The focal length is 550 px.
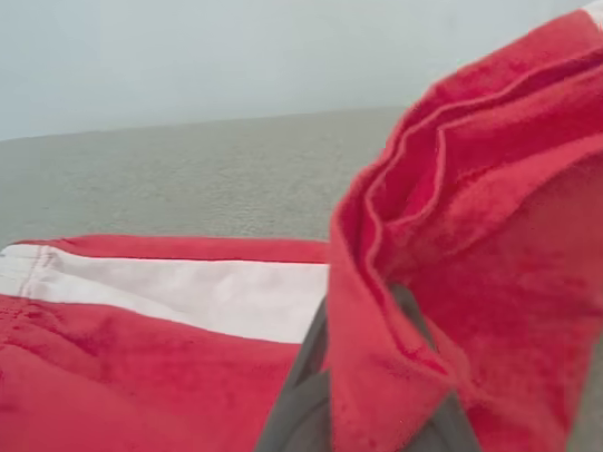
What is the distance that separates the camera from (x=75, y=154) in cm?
52.5

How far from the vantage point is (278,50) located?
56.5 cm

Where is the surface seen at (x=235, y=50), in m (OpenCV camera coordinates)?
(-0.063, -0.175, 0.585)

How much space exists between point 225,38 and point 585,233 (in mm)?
508

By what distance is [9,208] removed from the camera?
476 mm

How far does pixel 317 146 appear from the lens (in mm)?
390

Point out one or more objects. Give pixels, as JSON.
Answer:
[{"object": "red cloth", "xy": [475, 213]}]

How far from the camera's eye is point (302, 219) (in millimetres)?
318

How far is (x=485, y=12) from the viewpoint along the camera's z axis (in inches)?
18.02

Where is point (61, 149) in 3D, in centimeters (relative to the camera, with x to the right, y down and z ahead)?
(-21.6, -6.8, 54.6)

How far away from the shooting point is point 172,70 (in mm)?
634

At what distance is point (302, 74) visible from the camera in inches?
22.37
